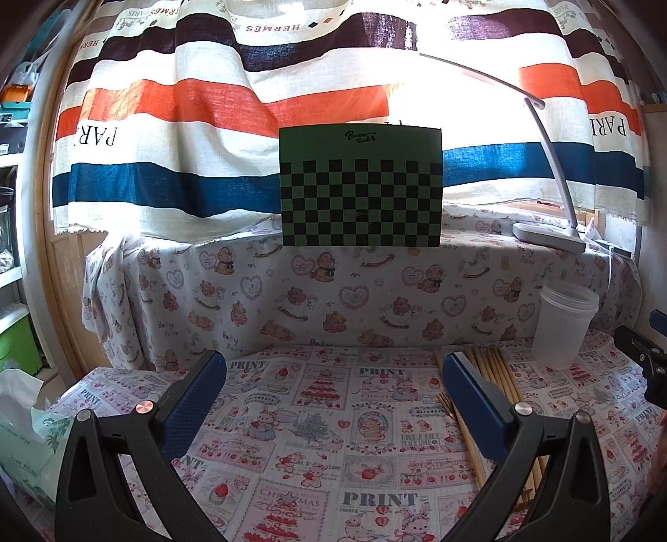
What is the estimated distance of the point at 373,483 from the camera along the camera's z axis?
0.145 metres

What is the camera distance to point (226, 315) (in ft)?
1.105

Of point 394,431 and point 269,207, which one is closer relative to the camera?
point 394,431

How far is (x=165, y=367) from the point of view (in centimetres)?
33.4

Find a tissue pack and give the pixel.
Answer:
(25, 441)

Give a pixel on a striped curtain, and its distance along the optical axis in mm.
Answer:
(207, 125), 261 mm

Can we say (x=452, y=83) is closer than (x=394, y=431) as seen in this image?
No

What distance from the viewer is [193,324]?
352 mm

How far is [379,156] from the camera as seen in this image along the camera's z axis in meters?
0.237

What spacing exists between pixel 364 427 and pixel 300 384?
0.093 meters

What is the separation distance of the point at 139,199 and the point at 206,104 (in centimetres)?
16.3

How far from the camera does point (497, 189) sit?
35.9 cm

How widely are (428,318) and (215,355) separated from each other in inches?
11.12

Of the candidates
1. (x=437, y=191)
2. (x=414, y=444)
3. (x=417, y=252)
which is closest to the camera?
(x=414, y=444)

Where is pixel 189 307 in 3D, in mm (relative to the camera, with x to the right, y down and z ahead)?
(-214, 44, 342)

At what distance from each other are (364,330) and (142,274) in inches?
13.59

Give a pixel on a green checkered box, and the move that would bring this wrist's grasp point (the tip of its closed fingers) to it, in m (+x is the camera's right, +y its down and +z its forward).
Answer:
(360, 187), offset (0.030, -0.128, 0.120)

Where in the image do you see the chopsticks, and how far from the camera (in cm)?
[495,375], 24.8 cm

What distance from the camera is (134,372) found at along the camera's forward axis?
0.272 meters

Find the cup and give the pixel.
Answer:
(566, 325)

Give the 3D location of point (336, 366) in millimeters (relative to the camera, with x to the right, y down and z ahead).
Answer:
(5, 107, 298)

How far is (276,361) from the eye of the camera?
0.303 metres
